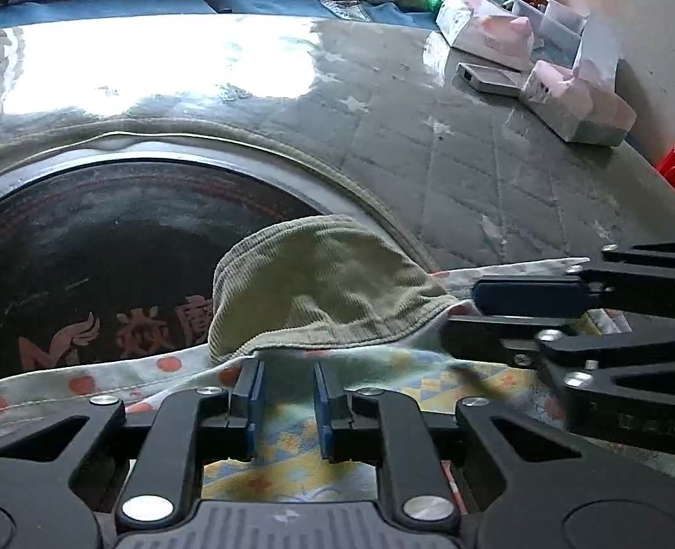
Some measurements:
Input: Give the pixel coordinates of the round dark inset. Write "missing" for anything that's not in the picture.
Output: (61, 266)
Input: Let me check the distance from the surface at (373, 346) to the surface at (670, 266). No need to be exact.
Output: ~0.14 m
